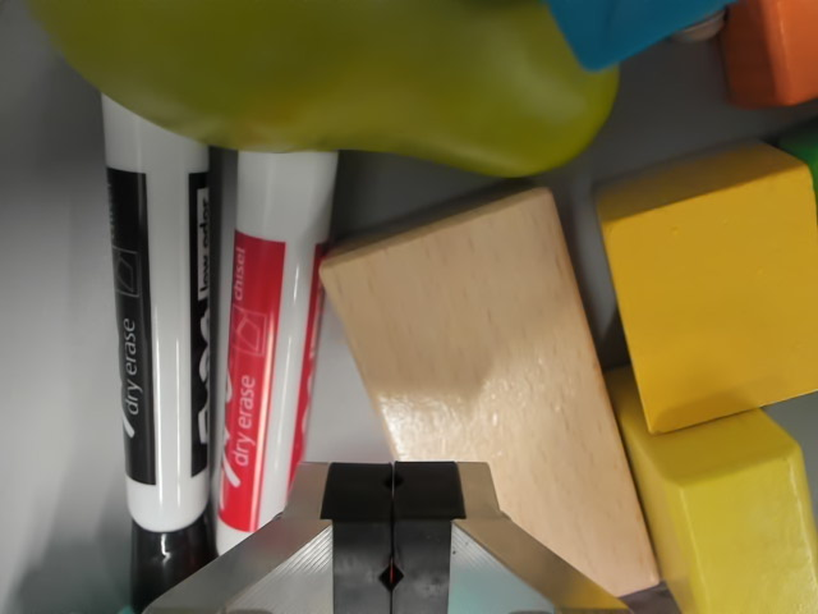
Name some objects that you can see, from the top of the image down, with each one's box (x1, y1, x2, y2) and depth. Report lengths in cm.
- orange block: [722, 0, 818, 107], 10.8 cm
- blue block: [547, 0, 732, 70], 7.3 cm
- green plastic pear: [29, 0, 617, 177], 9.4 cm
- yellow block: [598, 143, 818, 432], 10.5 cm
- light wooden block: [321, 189, 658, 595], 12.3 cm
- yellow block: [607, 368, 818, 614], 10.6 cm

